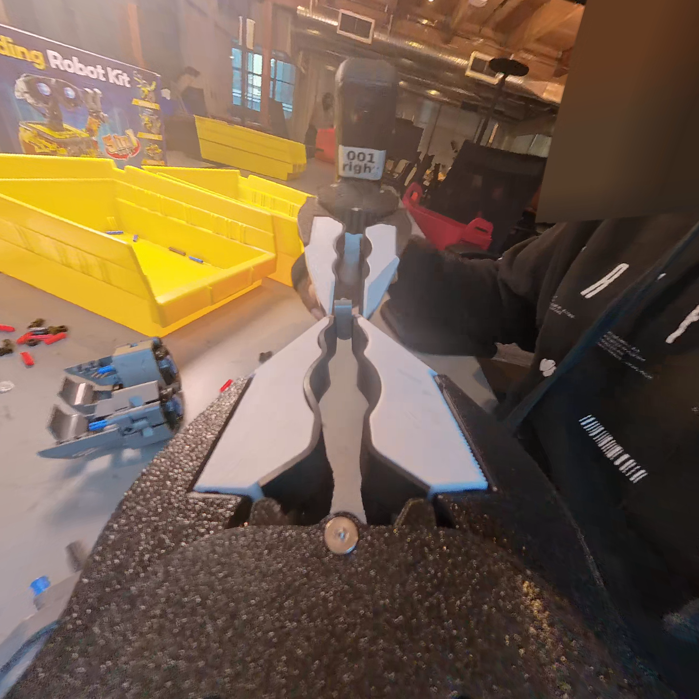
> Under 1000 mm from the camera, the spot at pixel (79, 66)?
Yes.
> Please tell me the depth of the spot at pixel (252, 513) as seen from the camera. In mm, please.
The spot at pixel (252, 513) sits about 60 mm away.
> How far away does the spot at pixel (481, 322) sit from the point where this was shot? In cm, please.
Maybe 39.5 cm.
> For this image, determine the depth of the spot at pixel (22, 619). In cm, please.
About 13.2 cm.
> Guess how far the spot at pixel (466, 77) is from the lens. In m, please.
The camera is 4.531 m from the spot at pixel (466, 77).
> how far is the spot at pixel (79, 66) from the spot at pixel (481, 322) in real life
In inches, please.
Approximately 27.2 in.
